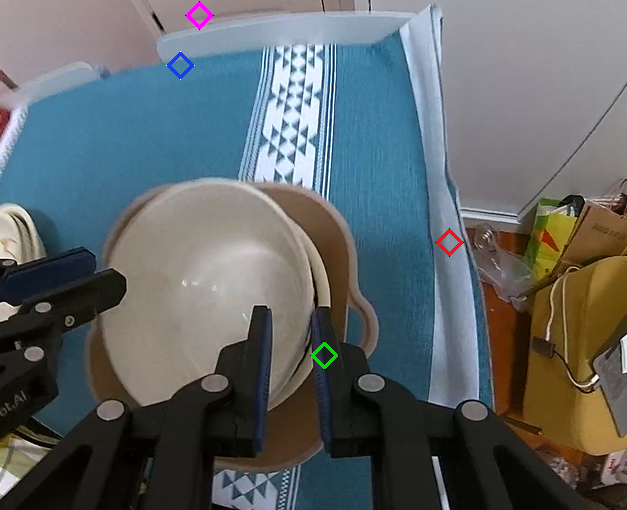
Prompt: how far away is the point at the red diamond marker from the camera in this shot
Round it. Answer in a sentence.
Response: Seen from the camera, the point at the red diamond marker lies at a depth of 19cm.

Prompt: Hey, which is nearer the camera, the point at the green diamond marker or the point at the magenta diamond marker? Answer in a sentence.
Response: Between the point at the magenta diamond marker and the point at the green diamond marker, the nearer to the camera turns out to be the point at the green diamond marker.

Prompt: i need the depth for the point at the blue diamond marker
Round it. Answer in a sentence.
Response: The range from the camera to the point at the blue diamond marker is 30cm.

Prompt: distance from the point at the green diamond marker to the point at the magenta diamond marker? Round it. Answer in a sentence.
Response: The distance separating the point at the green diamond marker and the point at the magenta diamond marker is roughly 159cm.

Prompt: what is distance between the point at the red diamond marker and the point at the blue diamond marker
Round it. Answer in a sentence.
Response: The estimated distance from the point at the blue diamond marker to the point at the red diamond marker is 32cm.

